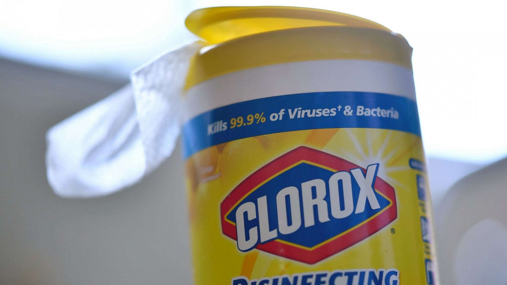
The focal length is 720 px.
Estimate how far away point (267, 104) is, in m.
0.240
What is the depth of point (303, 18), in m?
0.260
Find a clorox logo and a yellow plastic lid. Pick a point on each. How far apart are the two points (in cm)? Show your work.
Clorox logo: pixel (307, 205), depth ≈ 23.4 cm
Yellow plastic lid: pixel (286, 39), depth ≈ 24.4 cm
Gap across the image ≈ 5.6 cm
Depth gap = 24.4 - 23.4 = 1.0 cm
Straight-line distance = √(gap across the image² + depth gap²) = √(5.6² + 1.0²) = 5.7 cm
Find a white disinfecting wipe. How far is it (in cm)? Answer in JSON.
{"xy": [120, 131], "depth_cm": 30.6}
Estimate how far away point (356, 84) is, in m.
0.241
